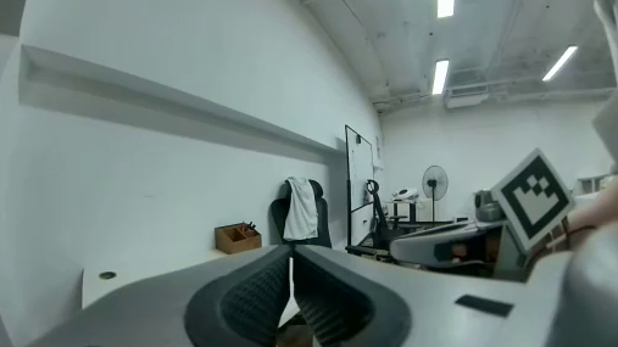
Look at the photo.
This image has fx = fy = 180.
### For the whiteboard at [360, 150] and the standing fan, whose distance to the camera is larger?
Of the whiteboard at [360, 150] and the standing fan, the one farther from the camera is the standing fan.

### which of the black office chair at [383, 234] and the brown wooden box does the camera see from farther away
From the camera's viewpoint, the farther of the black office chair at [383, 234] and the brown wooden box is the black office chair.

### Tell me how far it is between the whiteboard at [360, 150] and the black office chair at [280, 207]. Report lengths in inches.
Measured in 3D, the distance from the whiteboard at [360, 150] to the black office chair at [280, 207] is 57.9 in.

